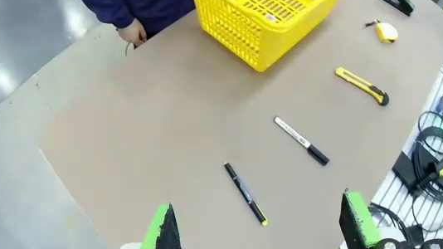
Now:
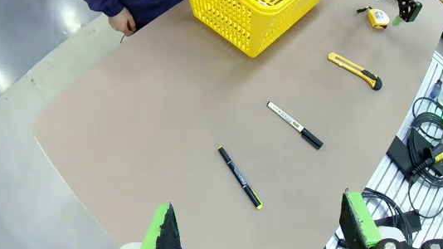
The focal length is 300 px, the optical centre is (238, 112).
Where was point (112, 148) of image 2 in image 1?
[118, 161]
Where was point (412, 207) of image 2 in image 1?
[416, 222]
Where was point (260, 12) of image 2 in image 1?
[270, 28]
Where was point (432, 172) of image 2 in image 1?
[436, 186]
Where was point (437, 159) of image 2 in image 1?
[441, 173]
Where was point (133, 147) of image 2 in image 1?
[140, 160]
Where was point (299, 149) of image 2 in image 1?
[304, 166]
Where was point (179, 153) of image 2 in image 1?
[186, 167]
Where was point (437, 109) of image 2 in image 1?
[442, 123]
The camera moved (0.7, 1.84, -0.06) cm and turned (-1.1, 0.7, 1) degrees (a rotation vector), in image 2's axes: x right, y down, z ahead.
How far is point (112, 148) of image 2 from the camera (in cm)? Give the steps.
Match in image 1: (118, 161)
Lens distortion: too large to triangulate
Depth by eye ≈ 53.2 cm
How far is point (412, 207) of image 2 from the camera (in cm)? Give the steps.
Match in image 1: (416, 222)
Lens distortion: too large to triangulate
Depth by eye ≈ 67.3 cm
